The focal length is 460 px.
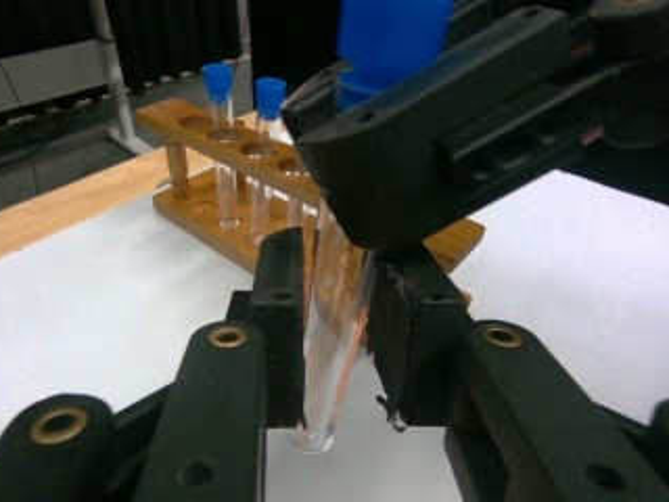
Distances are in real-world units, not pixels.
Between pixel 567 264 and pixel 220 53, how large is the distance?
251.0 cm

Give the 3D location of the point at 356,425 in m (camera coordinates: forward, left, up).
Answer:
(0.231, -0.011, -0.088)

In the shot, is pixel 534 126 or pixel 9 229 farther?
pixel 9 229

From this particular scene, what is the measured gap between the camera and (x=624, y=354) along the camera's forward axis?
282 mm

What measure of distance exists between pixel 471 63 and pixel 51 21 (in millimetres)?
2168

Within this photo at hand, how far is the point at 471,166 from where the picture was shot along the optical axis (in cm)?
7.2

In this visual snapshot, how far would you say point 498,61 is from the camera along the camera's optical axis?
6.6 cm

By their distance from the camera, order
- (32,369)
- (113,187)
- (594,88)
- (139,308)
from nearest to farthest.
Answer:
(594,88), (32,369), (139,308), (113,187)

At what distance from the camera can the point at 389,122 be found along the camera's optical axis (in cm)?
6.7

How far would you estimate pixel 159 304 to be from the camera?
28.4 cm

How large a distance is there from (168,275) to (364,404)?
6.24 inches

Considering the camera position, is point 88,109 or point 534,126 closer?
point 534,126

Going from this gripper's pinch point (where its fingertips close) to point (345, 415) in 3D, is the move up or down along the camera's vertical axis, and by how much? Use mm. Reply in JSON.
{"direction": "down", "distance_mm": 77}

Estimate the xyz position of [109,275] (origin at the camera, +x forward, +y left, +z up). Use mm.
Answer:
(300, 155, -17)

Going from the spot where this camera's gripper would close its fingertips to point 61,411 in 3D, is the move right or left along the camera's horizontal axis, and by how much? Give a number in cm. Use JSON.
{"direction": "left", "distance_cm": 3.5}

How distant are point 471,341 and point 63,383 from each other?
0.790 ft

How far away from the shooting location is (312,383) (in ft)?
0.315

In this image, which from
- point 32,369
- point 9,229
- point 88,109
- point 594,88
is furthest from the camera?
point 88,109

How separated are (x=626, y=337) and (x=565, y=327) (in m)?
0.035

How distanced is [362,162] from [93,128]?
2.113m

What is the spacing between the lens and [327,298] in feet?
0.285

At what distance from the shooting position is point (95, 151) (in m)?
1.704

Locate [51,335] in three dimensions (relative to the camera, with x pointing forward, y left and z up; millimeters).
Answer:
(257, 170, -51)

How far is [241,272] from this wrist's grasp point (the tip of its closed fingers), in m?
0.207

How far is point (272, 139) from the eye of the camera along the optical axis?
0.895ft

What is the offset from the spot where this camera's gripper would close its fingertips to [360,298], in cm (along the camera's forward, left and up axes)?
(-2.6, -0.5, -0.1)

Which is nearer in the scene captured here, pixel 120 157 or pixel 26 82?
pixel 26 82
